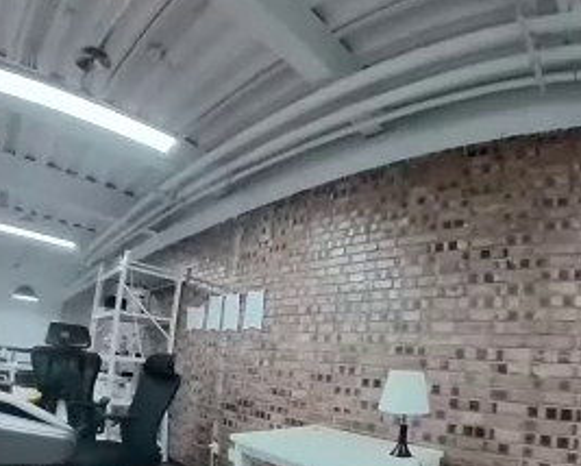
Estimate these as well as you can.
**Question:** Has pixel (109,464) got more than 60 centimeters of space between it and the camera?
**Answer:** yes

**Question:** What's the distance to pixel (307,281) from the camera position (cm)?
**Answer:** Estimated at 205.5 centimeters.

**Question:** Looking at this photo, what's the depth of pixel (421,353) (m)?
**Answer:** Estimated at 1.355 meters.

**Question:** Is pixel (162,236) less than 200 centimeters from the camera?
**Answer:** no

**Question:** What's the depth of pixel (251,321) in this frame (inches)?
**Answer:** Roughly 90.7 inches.

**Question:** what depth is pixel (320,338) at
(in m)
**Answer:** Approximately 1.809 meters.

